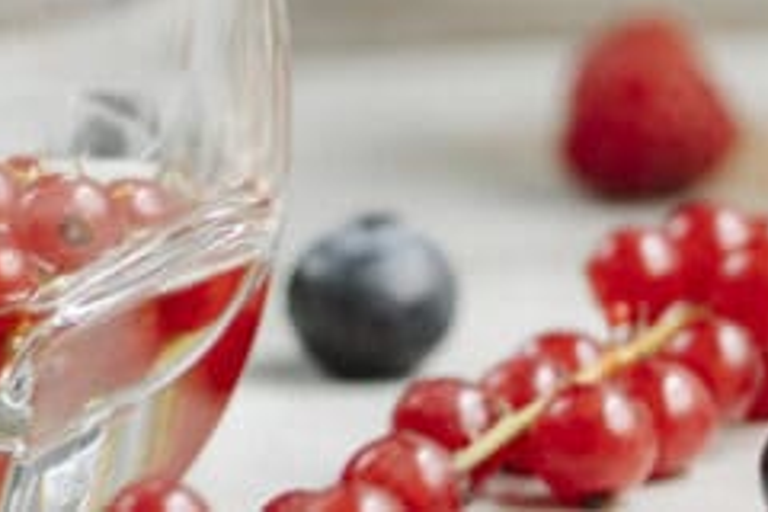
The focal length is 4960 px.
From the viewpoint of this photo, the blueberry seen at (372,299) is 47.8cm away.
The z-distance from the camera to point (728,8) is 62.7cm.
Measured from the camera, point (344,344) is 47.9cm away.
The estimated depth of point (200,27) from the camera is 42.6cm.
